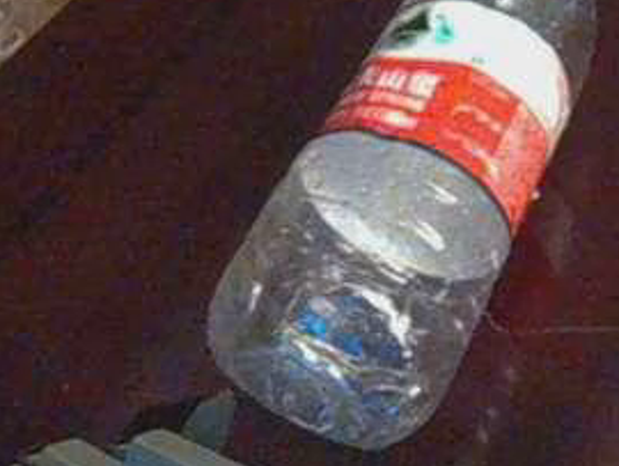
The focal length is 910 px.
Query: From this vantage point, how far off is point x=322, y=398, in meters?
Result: Roughly 0.232 m
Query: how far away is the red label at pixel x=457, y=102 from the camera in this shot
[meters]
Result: Roughly 0.239 m
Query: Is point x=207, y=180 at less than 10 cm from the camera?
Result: Nope
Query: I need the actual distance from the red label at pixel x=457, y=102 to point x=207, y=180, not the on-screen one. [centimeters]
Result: Roughly 11.7 cm
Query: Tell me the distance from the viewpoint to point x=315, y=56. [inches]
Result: Roughly 14.0 in
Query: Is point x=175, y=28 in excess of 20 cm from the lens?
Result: Yep
